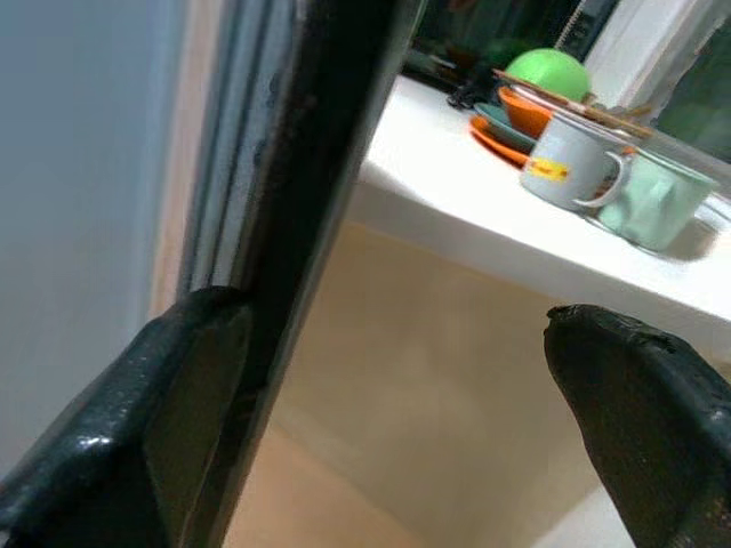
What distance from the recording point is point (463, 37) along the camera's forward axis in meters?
0.88

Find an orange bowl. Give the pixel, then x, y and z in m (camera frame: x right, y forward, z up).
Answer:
(519,113), at (0.166, 0.503, 0.171)

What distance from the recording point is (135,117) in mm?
92

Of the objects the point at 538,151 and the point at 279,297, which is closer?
the point at 279,297

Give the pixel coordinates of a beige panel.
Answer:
[424, 364]

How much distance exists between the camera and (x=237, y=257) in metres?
0.10

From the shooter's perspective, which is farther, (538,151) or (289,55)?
(538,151)

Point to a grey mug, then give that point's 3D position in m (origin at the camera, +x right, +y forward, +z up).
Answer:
[565,159], at (0.173, 0.402, 0.097)

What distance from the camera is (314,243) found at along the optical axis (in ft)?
0.34

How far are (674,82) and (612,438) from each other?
816 millimetres

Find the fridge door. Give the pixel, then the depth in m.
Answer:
(308, 171), 0.092 m

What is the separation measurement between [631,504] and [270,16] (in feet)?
0.31

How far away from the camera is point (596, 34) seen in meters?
0.78

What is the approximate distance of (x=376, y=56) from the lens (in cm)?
8.4

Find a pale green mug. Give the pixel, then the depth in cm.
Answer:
(652, 199), 37.4 cm

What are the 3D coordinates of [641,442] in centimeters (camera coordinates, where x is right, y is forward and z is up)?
(4.2, 7.1, -2.6)

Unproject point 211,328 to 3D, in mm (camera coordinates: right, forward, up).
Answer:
(-25, 76, -9)

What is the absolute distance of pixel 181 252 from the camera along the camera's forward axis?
95mm

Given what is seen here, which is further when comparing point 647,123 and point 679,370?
point 647,123

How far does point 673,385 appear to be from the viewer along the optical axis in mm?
66

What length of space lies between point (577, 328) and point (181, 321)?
0.07 meters
